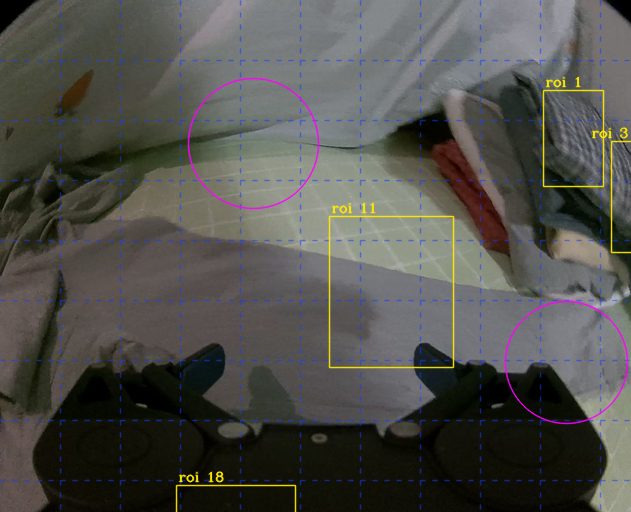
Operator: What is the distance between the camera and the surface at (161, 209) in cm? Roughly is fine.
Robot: 27 centimetres
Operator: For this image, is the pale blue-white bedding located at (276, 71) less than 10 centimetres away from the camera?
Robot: No
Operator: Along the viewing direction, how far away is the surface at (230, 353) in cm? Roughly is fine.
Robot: 19 centimetres
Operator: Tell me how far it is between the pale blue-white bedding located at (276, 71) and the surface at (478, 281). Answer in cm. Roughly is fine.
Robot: 32 centimetres
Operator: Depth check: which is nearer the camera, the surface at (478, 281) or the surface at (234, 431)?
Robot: The surface at (234, 431)
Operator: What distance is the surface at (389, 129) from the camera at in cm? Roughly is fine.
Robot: 39 centimetres
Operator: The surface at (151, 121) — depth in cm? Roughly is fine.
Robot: 29 centimetres
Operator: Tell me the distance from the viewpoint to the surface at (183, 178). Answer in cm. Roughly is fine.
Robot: 32 centimetres
